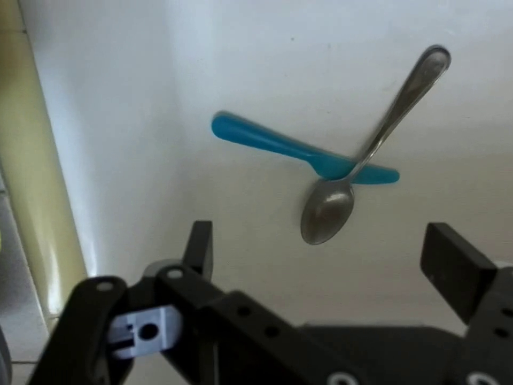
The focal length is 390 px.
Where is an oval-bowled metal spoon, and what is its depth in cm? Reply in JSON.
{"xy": [327, 210], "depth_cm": 36.0}
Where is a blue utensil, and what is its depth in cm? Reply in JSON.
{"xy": [240, 131], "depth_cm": 34.4}
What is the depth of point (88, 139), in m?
0.221
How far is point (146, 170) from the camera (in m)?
0.273
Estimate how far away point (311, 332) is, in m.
0.095
